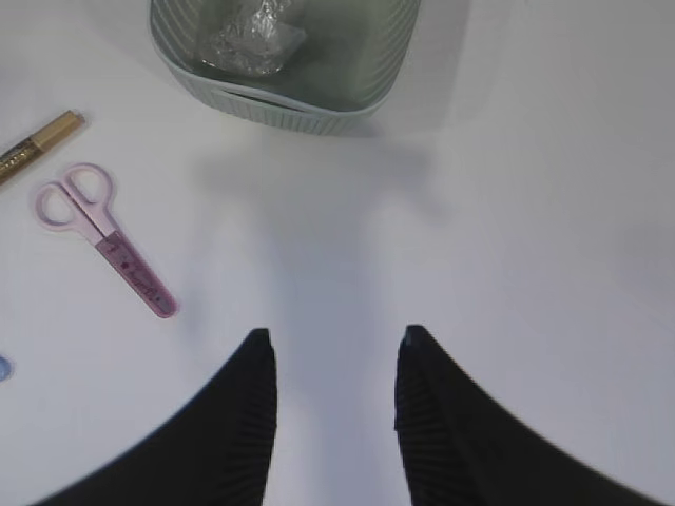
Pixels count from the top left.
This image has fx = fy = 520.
How far ahead, along the approach direction, is the plastic sheet at column 254, row 36 from the gripper fingers?
0.283 m
wrist cam says up or down from the tool axis for the plastic sheet at column 254, row 36?
Up
What lateral offset do the fingertips have to make up to be aligned with the plastic sheet at column 254, row 36?
0.049 m left
